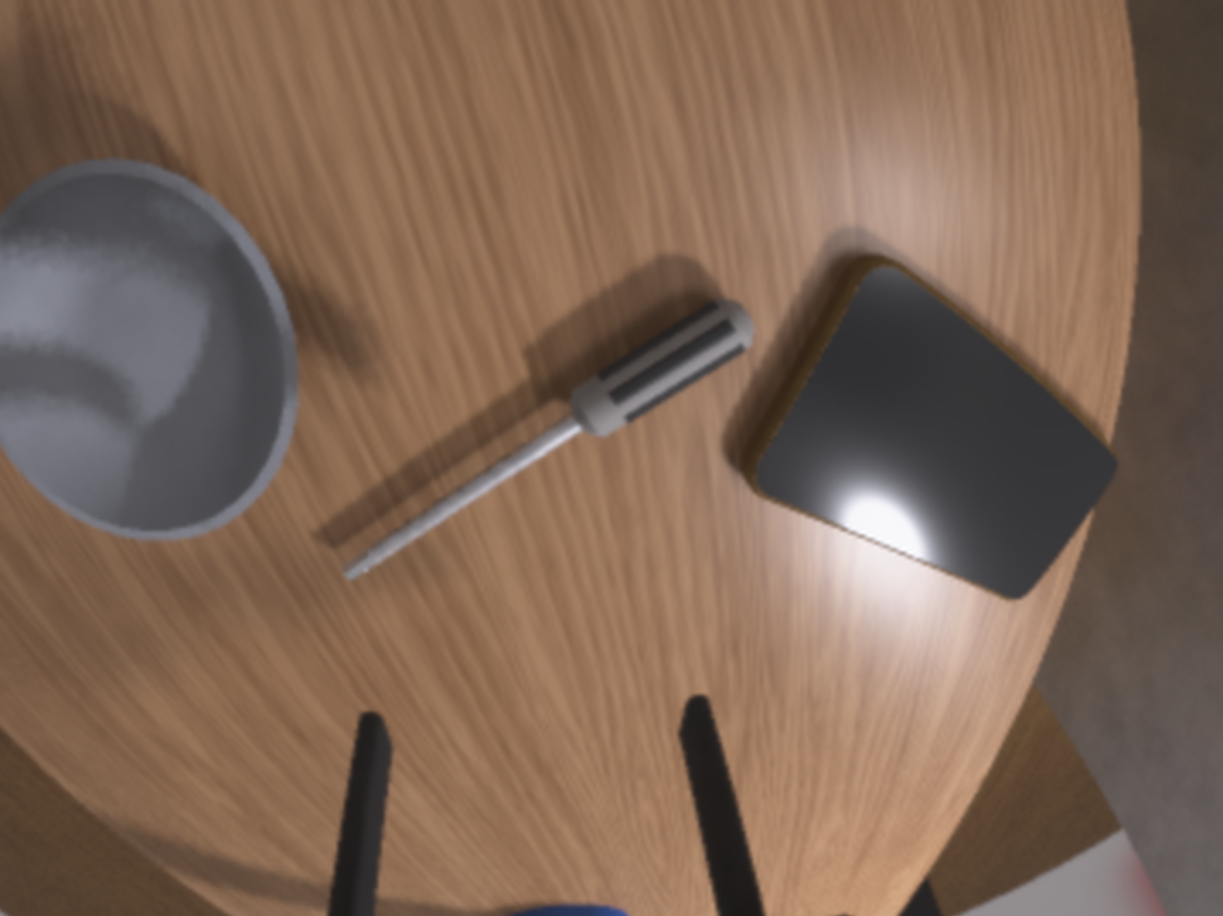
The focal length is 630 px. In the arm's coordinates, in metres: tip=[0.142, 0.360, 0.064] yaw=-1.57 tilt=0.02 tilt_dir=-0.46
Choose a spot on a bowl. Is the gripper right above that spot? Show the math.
Bowl: pixel (131, 349)
Spot straight below the gripper: (523, 538)
Offset right in the picture ≈ -0.097 m
Offset up in the picture ≈ 0.068 m
Picture right, in the arm's axes = (cos(yaw), sin(yaw)) = (cos(-1.57), sin(-1.57)) = (0.001, -1.000)
Picture up, in the arm's axes = (-sin(yaw), cos(yaw)) = (1.000, 0.001)
Move = offset right × picture right + offset up × picture up = -0.097 × (0.001, -1.000) + 0.068 × (1.000, 0.001) = (0.068, 0.097) m
New position = tip + move = (0.142, 0.360) + (0.068, 0.097) = (0.210, 0.457) m
Distance to move = √(0.068² + 0.097²) = 0.118 m
Lined up (within 0.02 m)? 0.118 ≥ 0.02, so no
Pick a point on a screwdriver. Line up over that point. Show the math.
Screwdriver: pixel (597, 410)
Spot straight below the gripper: (523, 538)
Offset right in the picture ≈ 0.018 m
Offset up in the picture ≈ 0.045 m
Picture right, in the arm's axes = (cos(yaw), sin(yaw)) = (cos(-1.57), sin(-1.57)) = (0.001, -1.000)
Picture up, in the arm's axes = (-sin(yaw), cos(yaw)) = (1.000, 0.001)
Move = offset right × picture right + offset up × picture up = 0.018 × (0.001, -1.000) + 0.045 × (1.000, 0.001) = (0.045, -0.018) m
New position = tip + move = (0.142, 0.360) + (0.045, -0.018) = (0.187, 0.342) m
Distance to move = √(0.045² + (-0.018)²) = 0.048 m
Lined up already (within 0.02 m)? 0.048 ≥ 0.02, so no
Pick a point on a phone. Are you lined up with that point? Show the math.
Phone: pixel (928, 437)
Spot straight below the gripper: (523, 538)
Offset right in the picture ≈ 0.115 m
Offset up in the picture ≈ 0.033 m
Picture right, in the arm's axes = (cos(yaw), sin(yaw)) = (cos(-1.57), sin(-1.57)) = (0.001, -1.000)
Picture up, in the arm's axes = (-sin(yaw), cos(yaw)) = (1.000, 0.001)
Move = offset right × picture right + offset up × picture up = 0.115 × (0.001, -1.000) + 0.033 × (1.000, 0.001) = (0.033, -0.115) m
New position = tip + move = (0.142, 0.360) + (0.033, -0.115) = (0.175, 0.245) m
Distance to move = √(0.033² + (-0.115)²) = 0.120 m
Lined up (within 0.02 m)? 0.120 ≥ 0.02, so no
